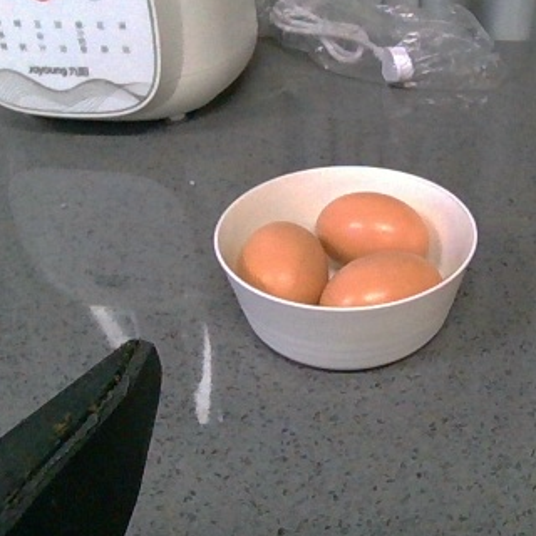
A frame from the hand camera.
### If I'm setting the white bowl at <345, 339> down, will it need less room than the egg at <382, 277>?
no

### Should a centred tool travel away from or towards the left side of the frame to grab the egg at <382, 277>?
away from

